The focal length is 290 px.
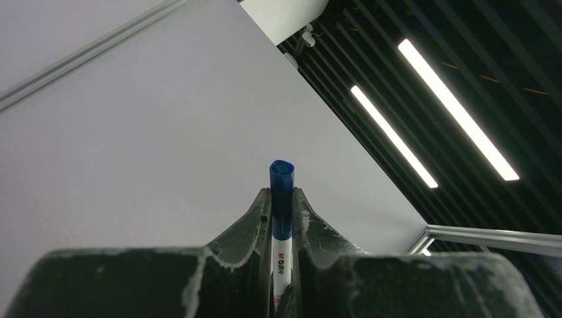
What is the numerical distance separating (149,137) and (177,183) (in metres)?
0.15

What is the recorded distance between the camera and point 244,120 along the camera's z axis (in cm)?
83.6

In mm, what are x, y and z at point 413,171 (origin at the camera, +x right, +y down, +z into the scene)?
(1161, 106, 2503)

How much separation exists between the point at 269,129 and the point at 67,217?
55.9cm

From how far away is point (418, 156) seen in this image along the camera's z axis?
7.702 feet

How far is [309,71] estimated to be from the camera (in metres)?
2.74

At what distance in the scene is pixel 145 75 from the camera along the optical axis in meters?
0.81

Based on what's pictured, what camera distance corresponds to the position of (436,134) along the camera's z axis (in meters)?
2.07

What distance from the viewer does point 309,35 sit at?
2.29 m

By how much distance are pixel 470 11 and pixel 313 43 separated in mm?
1171

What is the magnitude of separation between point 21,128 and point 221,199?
1.728 ft

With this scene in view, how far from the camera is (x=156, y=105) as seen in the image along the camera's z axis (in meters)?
0.80

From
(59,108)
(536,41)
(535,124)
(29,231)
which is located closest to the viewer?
(29,231)

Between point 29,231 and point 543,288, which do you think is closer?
point 29,231

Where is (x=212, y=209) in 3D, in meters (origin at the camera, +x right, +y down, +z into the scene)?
(-0.183, 0.136, 0.777)

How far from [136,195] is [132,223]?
2.81 inches

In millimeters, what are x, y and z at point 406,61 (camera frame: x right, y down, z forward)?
(805, -625, 1827)

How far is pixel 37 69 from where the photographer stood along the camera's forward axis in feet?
2.43

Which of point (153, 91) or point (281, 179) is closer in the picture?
point (281, 179)

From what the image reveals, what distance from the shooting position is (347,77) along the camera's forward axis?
241.1 centimetres

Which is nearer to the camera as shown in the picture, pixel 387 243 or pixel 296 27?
pixel 387 243

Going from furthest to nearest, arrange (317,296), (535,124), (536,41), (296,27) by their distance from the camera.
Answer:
(296,27) → (535,124) → (536,41) → (317,296)

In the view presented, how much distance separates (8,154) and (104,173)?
223 millimetres
